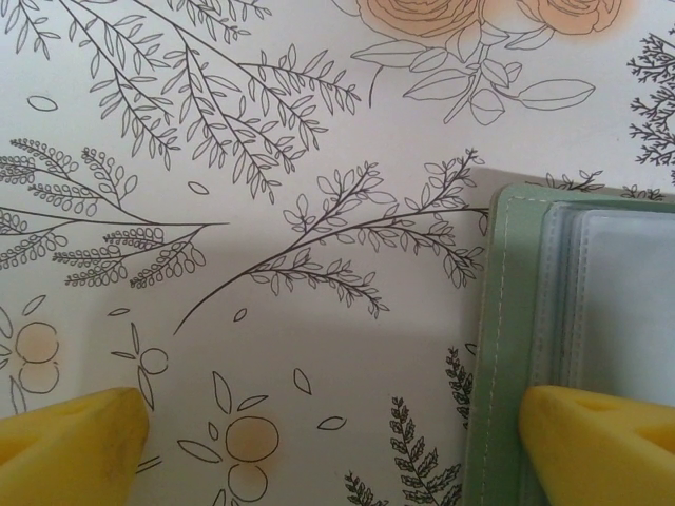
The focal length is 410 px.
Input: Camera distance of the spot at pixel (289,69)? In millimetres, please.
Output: 108
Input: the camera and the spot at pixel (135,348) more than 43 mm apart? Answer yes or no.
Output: yes
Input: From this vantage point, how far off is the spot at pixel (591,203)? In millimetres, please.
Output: 95
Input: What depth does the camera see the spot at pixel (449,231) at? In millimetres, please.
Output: 104
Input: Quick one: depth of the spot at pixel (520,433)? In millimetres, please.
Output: 98
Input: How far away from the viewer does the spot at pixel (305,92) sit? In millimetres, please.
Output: 107
